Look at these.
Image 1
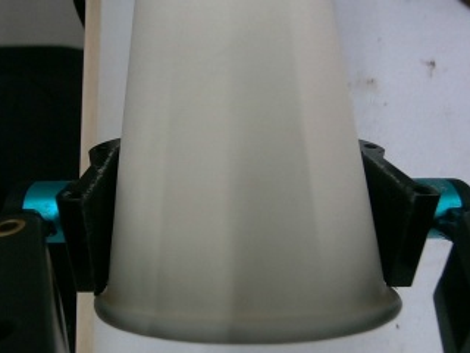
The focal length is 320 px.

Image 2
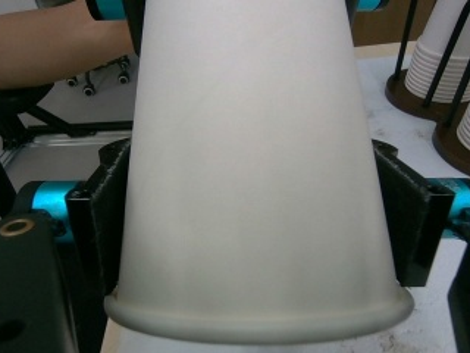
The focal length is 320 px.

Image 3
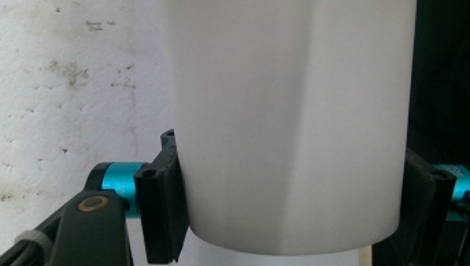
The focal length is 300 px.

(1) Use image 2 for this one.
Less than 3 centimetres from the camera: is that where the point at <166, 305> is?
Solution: no
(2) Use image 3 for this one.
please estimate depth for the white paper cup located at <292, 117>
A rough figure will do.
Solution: roughly 7 centimetres
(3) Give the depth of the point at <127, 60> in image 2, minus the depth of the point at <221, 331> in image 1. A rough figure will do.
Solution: 190 centimetres
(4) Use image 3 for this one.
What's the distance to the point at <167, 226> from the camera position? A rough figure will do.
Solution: roughly 8 centimetres
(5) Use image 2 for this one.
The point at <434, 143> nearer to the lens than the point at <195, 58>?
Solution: no
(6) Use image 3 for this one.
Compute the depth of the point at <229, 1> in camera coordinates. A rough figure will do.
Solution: roughly 6 centimetres
